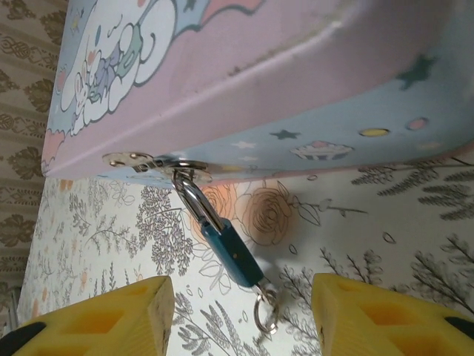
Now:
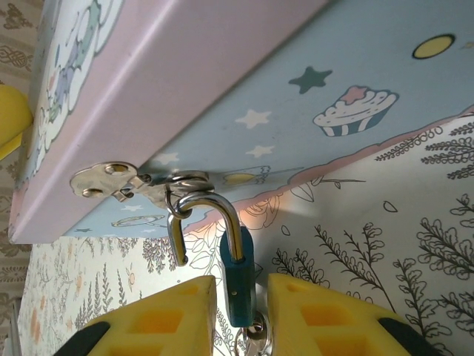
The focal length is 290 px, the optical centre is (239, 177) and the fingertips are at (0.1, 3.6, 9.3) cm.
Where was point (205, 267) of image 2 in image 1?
[214, 275]
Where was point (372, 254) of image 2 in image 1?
[372, 278]
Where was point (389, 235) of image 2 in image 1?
[387, 263]
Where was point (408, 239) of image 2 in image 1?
[403, 268]
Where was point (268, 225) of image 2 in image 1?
[276, 243]
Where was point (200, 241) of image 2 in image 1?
[209, 251]
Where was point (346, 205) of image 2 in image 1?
[349, 232]
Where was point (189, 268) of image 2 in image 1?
[199, 275]
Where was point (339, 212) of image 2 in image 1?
[343, 237]
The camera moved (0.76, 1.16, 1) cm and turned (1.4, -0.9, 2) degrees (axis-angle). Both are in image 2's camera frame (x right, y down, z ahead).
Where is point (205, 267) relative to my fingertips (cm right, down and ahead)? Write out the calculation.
Same point in image 1: (214, 275)
Lens distortion: small
Corrected for the turn = (214, 275) rotated by (-1.4, 0.9, -2) degrees = (222, 284)
Parallax in x = 222 - 205 = 17 px
Pixels from centre = 222 - 239 = -17 px
Depth = (focal length * move right - pixels from centre * move ahead) / parallax = (290 * 0.76 - (-17) * 1) / 17 = (220.4 - (-17)) / 17 = 237.4 / 17 = 14.0 cm
Right of the camera = (x - centre x) * depth / focal length = (205 - 239) * 14.0 / 290 = -1.6 cm
Down from the camera = (y - centre y) * depth / focal length = (267 - 177) * 14.0 / 290 = 4.3 cm
Offset = (right, down, depth) - fingertips = (-1.6, 4.3, 14.0) - (0.1, 3.6, 9.3) = (-1.7, 0.7, 4.7) cm
If I closed now, would that point be between the fingertips? no
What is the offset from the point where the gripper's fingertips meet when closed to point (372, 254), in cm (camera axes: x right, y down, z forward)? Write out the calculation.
Same point in image 1: (372, 278)
Lens distortion: small
Corrected for the turn = (372, 278) rotated by (-1.4, 0.9, -2) degrees = (382, 282)
Parallax in y = 282 - 254 = 28 px
Pixels from centre = 282 - 177 = 105 px
Depth = (focal length * move down - pixels from centre * move ahead) / parallax = (290 * 1.16 - 105 * 1) / 28 = (336.4 - 105) / 28 = 231.4 / 28 = 8.3 cm
Right of the camera = (x - centre x) * depth / focal length = (372 - 239) * 8.3 / 290 = 3.8 cm
Down from the camera = (y - centre y) * depth / focal length = (254 - 177) * 8.3 / 290 = 2.2 cm
Offset = (right, down, depth) - fingertips = (3.8, 2.2, 8.3) - (0.1, 3.6, 9.3) = (3.7, -1.4, -1.0) cm
If I closed now, would that point be between the fingertips? maybe
